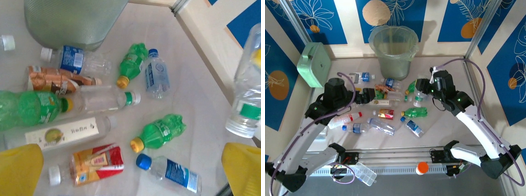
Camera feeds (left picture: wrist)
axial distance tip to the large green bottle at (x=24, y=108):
0.166 m.
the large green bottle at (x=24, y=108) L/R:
Left.
